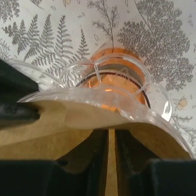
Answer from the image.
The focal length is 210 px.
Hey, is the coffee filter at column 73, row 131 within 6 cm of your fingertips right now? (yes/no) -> yes
